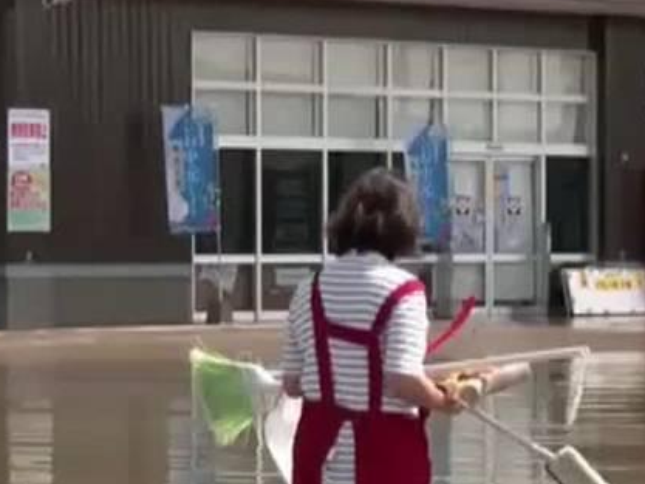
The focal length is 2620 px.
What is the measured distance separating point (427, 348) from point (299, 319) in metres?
0.47

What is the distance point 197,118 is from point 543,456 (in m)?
22.6

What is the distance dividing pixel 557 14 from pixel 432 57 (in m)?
2.06

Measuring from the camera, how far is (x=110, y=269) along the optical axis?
31.4 m

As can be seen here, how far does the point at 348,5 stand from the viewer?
33.3m

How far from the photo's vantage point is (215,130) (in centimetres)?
3216

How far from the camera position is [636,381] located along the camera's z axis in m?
23.1

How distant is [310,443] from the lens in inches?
332

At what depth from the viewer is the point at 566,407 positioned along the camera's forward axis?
20.2 m

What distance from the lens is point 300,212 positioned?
33.4 meters

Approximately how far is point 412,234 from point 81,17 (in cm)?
2324

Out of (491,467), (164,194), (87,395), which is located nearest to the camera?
(491,467)

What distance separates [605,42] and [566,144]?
4.90ft

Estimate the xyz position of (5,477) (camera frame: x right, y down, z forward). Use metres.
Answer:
(-1.83, 1.36, 15.21)

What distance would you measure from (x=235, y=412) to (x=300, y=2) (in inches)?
929

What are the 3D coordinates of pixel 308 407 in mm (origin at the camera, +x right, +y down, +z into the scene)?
(-45, 535, 8475)

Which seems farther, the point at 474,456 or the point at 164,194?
the point at 164,194

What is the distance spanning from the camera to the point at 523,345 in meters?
28.6

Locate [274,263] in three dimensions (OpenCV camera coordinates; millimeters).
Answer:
(-605, 274, 33118)

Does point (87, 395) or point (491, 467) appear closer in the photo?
point (491, 467)

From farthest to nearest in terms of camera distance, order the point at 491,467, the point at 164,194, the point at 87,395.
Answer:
1. the point at 164,194
2. the point at 87,395
3. the point at 491,467

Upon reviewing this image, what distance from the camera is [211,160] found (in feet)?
104

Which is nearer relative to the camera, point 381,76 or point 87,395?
point 87,395
